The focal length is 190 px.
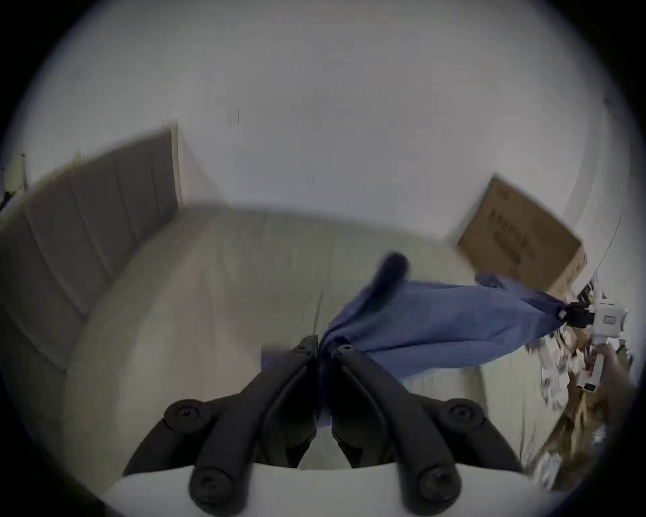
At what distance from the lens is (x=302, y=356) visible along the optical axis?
0.278 ft

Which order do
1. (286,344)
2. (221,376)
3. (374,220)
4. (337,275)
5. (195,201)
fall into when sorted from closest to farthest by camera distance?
(221,376) < (286,344) < (337,275) < (195,201) < (374,220)

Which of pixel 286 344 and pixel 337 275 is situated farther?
pixel 337 275

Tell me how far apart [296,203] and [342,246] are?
247 mm

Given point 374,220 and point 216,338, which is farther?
point 374,220

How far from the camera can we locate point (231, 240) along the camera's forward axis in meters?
0.45

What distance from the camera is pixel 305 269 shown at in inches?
17.16

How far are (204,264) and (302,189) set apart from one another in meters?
0.47

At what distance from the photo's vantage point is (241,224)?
1.650 feet

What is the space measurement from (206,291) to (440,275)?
65.1cm

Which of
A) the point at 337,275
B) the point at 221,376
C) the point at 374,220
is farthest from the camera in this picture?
the point at 374,220

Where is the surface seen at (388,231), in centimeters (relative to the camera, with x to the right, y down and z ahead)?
(23.3, -10.1, 65.6)

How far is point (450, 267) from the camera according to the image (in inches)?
23.52

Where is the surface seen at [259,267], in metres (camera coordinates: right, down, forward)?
(-0.141, 0.018, 0.409)

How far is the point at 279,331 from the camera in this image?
1.041 feet

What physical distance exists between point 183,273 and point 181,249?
8.3cm

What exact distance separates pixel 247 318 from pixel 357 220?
0.49 meters

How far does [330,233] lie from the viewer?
559mm

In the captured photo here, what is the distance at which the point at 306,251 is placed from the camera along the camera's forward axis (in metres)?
0.48

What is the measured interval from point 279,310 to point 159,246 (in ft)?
1.20

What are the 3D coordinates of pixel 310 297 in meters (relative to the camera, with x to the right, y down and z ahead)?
(-0.026, 0.078, 0.385)

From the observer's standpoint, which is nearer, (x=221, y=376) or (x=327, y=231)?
(x=221, y=376)

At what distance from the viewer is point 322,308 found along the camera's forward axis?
1.223 ft
